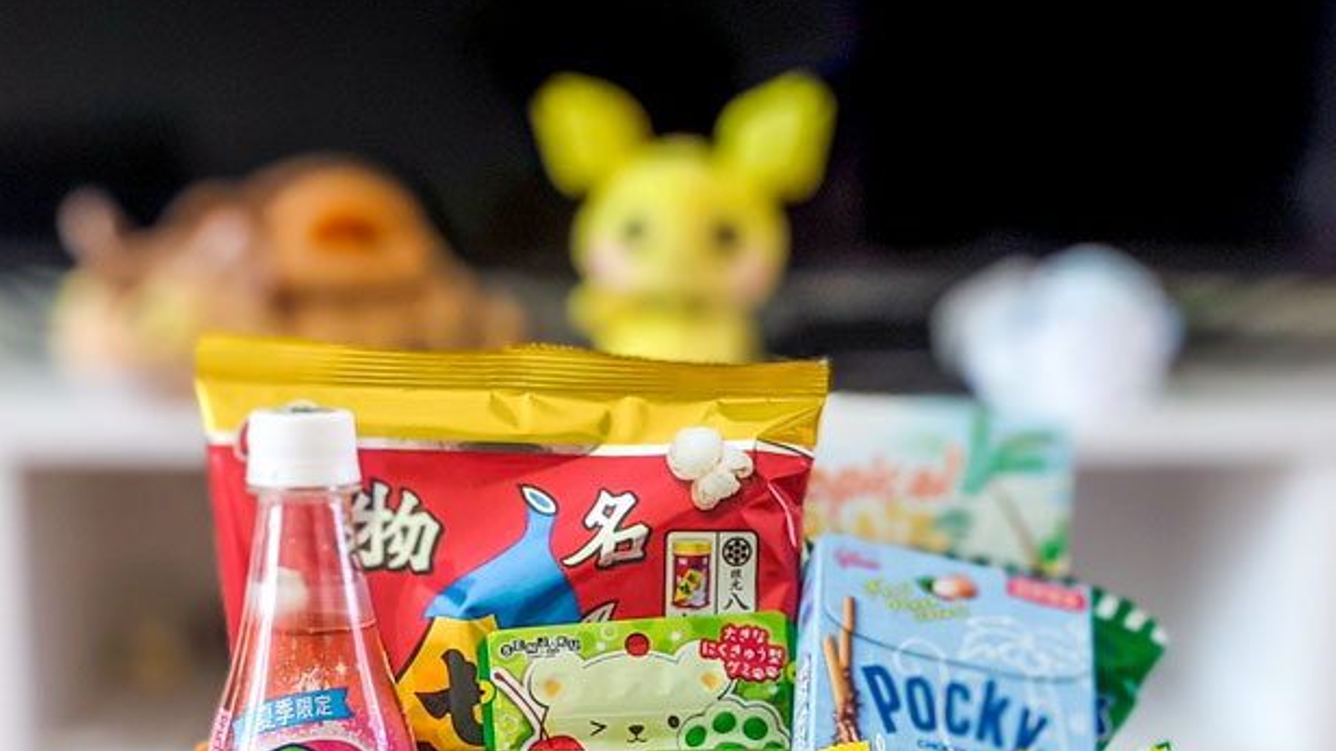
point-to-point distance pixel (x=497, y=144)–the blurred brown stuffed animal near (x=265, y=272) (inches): 9.0
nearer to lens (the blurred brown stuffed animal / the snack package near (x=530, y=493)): snack package
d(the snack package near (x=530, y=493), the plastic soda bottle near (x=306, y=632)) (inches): 3.2
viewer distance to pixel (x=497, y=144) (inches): 90.2
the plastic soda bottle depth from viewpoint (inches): 38.7
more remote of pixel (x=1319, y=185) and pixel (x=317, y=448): pixel (x=1319, y=185)
